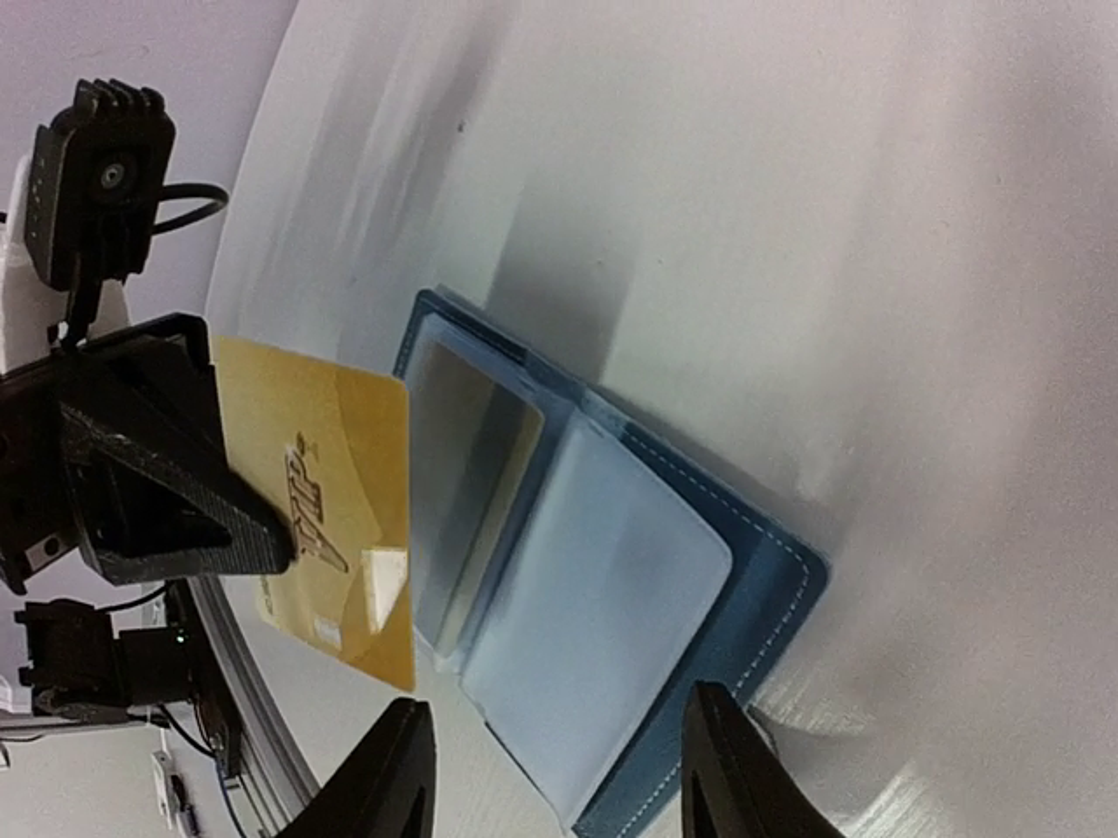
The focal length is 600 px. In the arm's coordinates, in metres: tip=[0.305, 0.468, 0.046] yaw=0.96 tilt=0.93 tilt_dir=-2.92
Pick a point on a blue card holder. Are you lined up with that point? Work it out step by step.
Blue card holder: at (591, 576)
Going straight down, the gripper lands at: (657, 678)
Error right in the image ~ -0.021 m
Error up in the image ~ 0.019 m
Image right, in the arm's axes = (cos(yaw), sin(yaw)) = (cos(0.96), sin(0.96)) = (0.574, 0.819)
Image up, in the arm's axes = (-sin(yaw), cos(yaw)) = (-0.819, 0.574)
Move = error right * image right + error up * image up = -0.021 * (0.574, 0.819) + 0.019 * (-0.819, 0.574) = (-0.028, -0.006) m
Target = tip + move = (0.305, 0.468) + (-0.028, -0.006) = (0.277, 0.462) m
Length of the move = sqrt((-0.028)**2 + (-0.006)**2) = 0.029 m
Lined up (within 0.02 m)? 0.029 >= 0.02, so no
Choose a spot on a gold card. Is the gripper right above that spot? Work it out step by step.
Gold card: at (317, 428)
Going straight down, the gripper lands at: (657, 678)
Error right in the image ~ -0.051 m
Error up in the image ~ 0.054 m
Image right, in the arm's axes = (cos(yaw), sin(yaw)) = (cos(0.96), sin(0.96)) = (0.574, 0.819)
Image up, in the arm's axes = (-sin(yaw), cos(yaw)) = (-0.819, 0.574)
Move = error right * image right + error up * image up = -0.051 * (0.574, 0.819) + 0.054 * (-0.819, 0.574) = (-0.073, -0.011) m
Target = tip + move = (0.305, 0.468) + (-0.073, -0.011) = (0.232, 0.457) m
Length of the move = sqrt((-0.073)**2 + (-0.011)**2) = 0.074 m
Lined up (within 0.02 m)? 0.074 >= 0.02, so no
